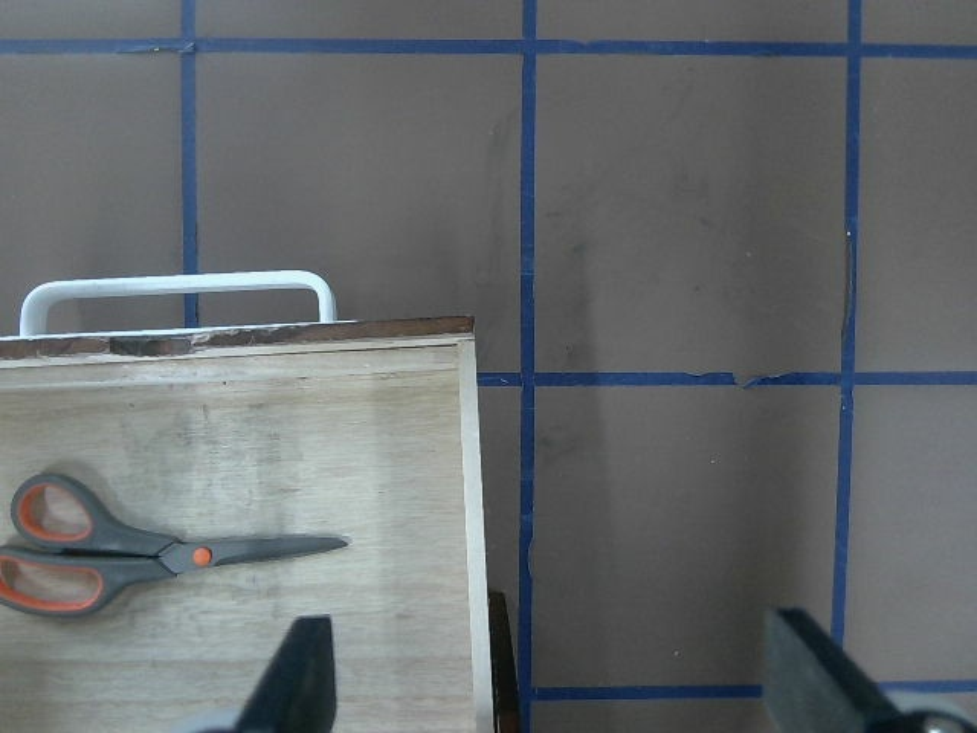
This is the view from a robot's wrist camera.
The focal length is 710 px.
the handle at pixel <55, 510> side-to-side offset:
Left 25.9 centimeters.
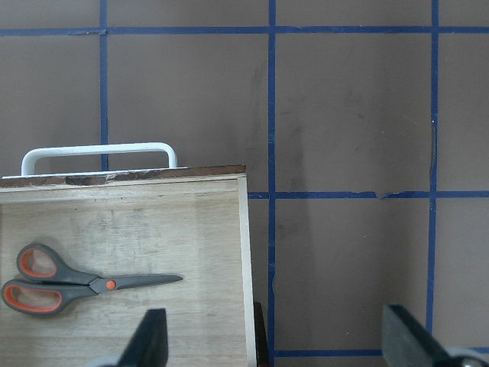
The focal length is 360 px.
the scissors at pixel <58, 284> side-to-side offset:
Left 22.5 centimeters.
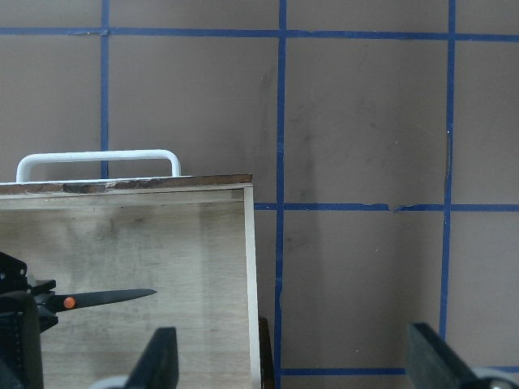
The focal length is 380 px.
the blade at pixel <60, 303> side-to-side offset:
Left 20.6 centimeters.
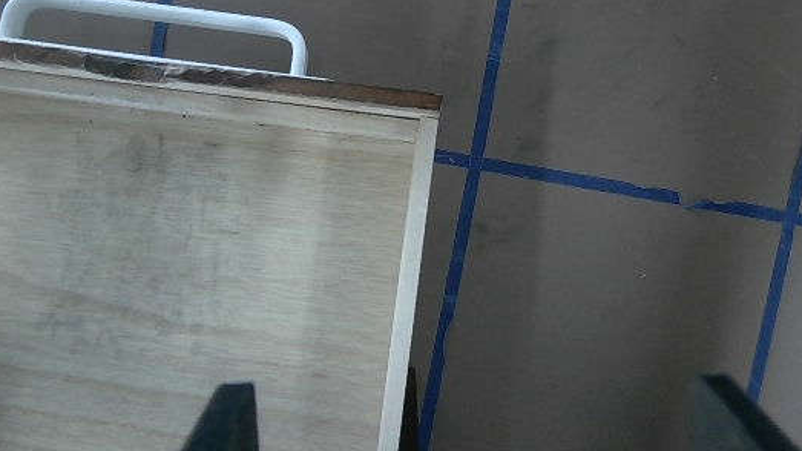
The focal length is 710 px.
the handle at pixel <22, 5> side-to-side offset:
Left 22.4 centimeters.
